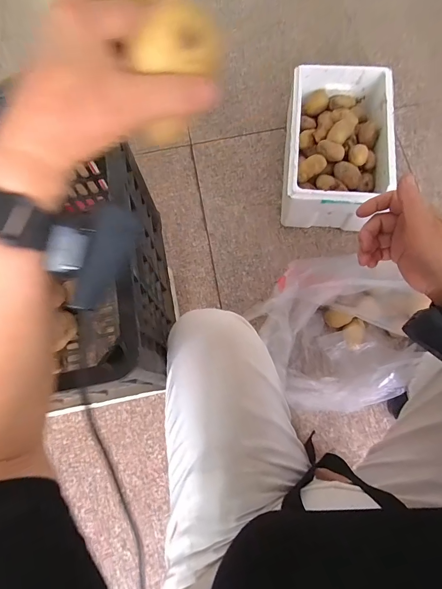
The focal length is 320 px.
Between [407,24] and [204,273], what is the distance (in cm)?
107.5

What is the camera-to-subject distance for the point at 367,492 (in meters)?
0.394

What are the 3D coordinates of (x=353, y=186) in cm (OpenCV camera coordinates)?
(32.6, -26.6, 79.9)

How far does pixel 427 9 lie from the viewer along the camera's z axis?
1074 mm

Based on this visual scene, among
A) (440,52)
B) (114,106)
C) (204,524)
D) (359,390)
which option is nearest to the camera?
(114,106)

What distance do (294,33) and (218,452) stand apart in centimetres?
141.0

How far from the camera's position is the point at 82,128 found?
18.0 centimetres

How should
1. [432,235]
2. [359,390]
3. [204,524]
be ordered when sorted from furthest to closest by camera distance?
[359,390], [204,524], [432,235]

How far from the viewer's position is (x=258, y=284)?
34.13 inches

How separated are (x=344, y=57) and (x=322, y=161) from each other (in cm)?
62.9

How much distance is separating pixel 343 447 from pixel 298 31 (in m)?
1.371

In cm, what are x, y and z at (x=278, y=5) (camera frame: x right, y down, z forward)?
(21.3, -108.1, 120.9)

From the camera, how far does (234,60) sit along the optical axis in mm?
1123

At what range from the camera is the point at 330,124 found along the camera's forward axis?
0.846 meters

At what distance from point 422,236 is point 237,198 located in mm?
692

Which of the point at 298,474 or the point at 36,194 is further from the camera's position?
the point at 298,474

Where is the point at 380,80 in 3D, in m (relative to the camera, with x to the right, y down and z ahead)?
(0.424, -0.568, 0.859)

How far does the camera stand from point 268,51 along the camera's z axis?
1147mm

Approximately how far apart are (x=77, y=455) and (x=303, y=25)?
1558mm

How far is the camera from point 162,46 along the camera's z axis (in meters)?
0.179

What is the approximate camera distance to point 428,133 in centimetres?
98.6

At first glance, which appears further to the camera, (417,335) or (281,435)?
(281,435)

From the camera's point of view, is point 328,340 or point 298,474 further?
point 328,340
